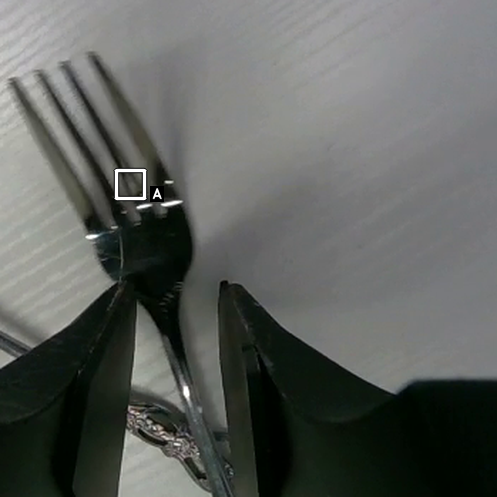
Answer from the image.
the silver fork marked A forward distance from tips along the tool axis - 0.7 inches.
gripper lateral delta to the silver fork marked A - 0.4 inches left.
